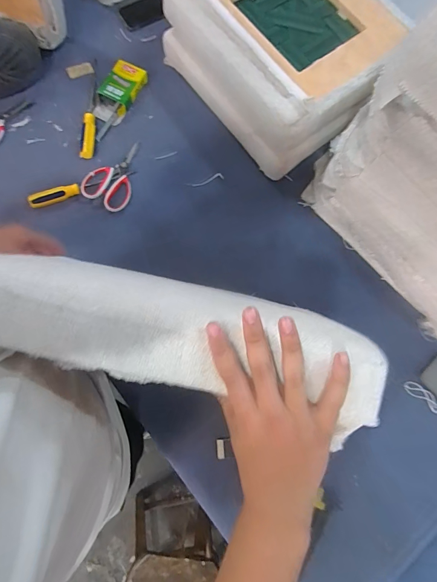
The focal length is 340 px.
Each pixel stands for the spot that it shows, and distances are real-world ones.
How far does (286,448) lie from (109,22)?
3.628 ft

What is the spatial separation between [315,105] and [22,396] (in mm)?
701

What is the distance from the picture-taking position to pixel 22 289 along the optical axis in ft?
1.00

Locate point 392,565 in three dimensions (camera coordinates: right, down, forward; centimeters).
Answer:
(33.3, 53.3, 69.3)

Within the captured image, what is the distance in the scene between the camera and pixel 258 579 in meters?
0.29

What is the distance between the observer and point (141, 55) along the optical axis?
2.912ft

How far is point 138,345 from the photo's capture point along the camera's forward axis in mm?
312

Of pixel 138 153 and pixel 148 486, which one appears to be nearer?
pixel 138 153

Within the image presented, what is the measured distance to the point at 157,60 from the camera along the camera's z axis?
0.87 m

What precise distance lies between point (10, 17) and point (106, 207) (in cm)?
54.7

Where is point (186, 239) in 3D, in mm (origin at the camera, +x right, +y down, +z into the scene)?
(-74, -114, 730)

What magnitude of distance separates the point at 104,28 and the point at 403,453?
1.27 m

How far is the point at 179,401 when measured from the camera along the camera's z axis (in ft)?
2.32

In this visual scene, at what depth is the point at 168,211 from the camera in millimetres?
764

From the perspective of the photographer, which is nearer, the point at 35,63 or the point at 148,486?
the point at 35,63

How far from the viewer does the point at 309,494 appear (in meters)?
0.30

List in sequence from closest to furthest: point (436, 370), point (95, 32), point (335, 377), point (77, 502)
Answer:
point (335, 377), point (77, 502), point (436, 370), point (95, 32)

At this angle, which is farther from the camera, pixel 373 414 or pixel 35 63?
pixel 35 63

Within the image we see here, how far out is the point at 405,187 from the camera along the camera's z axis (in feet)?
1.77

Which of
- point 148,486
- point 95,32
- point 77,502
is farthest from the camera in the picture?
point 148,486

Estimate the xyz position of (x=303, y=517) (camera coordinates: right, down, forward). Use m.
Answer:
(0.070, 0.193, 0.299)

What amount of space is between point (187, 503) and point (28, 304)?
50.33 inches

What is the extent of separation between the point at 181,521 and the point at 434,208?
1332mm
